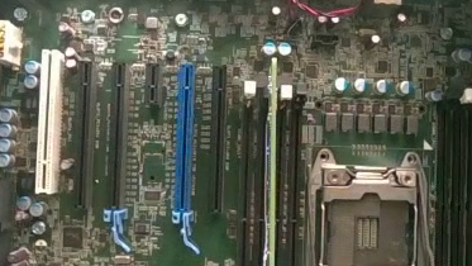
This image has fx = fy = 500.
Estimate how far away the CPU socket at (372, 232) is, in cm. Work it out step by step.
Physical span ≈ 7.7 cm
Edge pixels: (308, 230), (427, 234)
Apparent span = sqrt((427 - 308)^2 + (234 - 230)^2) = 119 px
Depth = focal length * physical span / apparent span = 500 * 7.7 / 119 = 32.4 cm
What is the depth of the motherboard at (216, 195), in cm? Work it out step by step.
Physical span ≈ 26.6 cm
Edge pixels: (18, 202), (445, 189)
Apparent span = sqrt((445 - 18)^2 + (202 - 189)^2) = 427 px
Depth = focal length * physical span / apparent span = 500 * 26.6 / 427 = 31.1 cm
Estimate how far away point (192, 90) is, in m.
0.309
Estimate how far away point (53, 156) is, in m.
0.298
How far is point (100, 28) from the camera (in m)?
0.314
